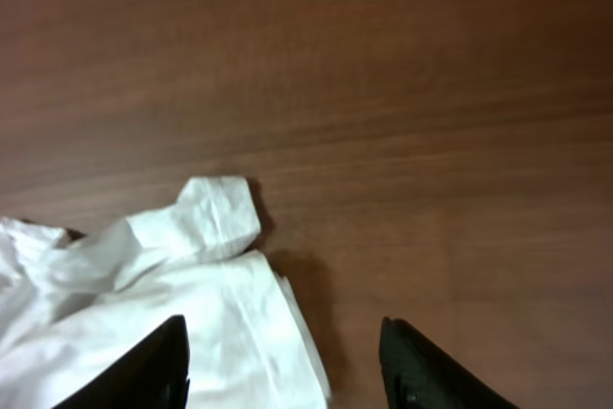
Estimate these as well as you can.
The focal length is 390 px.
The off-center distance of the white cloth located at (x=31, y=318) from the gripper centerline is 181 millimetres to the left.
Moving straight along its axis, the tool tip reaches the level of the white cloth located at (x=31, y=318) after 130 millimetres.
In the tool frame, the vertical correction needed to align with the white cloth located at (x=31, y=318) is 115 millimetres down.
